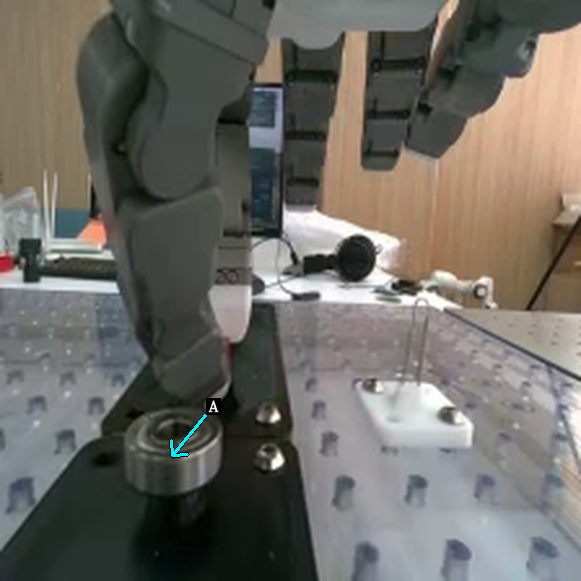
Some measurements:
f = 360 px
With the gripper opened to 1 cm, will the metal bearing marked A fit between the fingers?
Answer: nope
